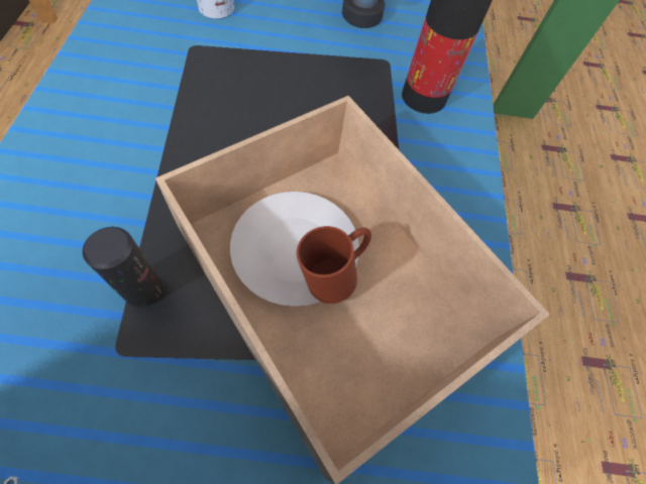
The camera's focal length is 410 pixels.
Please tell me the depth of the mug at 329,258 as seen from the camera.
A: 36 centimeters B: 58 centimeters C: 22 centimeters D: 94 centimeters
B: 58 centimeters
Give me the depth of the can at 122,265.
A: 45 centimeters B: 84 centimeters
A: 45 centimeters
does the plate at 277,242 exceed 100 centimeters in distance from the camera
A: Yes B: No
B: No
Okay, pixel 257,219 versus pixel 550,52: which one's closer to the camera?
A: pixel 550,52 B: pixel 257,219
B: pixel 257,219
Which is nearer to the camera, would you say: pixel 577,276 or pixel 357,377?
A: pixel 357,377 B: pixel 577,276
A: pixel 357,377
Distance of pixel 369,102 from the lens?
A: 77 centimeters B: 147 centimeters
A: 77 centimeters
